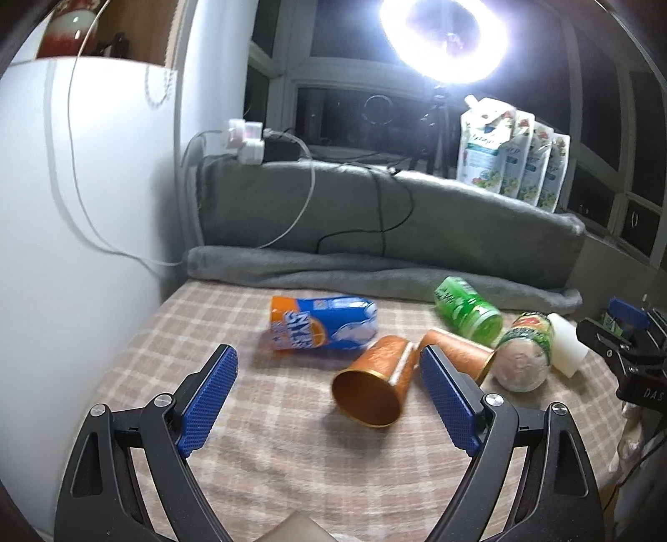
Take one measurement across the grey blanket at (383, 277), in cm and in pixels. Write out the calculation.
Real span ~ 6.8 cm
Opposite edges: (382, 297), (385, 258)
Span in pixels = sqrt((385 - 382)**2 + (297 - 258)**2) = 39 px
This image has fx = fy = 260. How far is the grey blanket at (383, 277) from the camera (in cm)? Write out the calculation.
Distance from the camera = focal length * real span / span in pixels = 260 * 6.8 / 39 = 45.3 cm
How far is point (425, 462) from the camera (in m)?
0.18
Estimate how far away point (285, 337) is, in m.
0.28
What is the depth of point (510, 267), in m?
0.42
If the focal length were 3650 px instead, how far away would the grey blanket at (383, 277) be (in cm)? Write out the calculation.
Distance from the camera = focal length * real span / span in pixels = 3650 * 6.8 / 39 = 636.4 cm
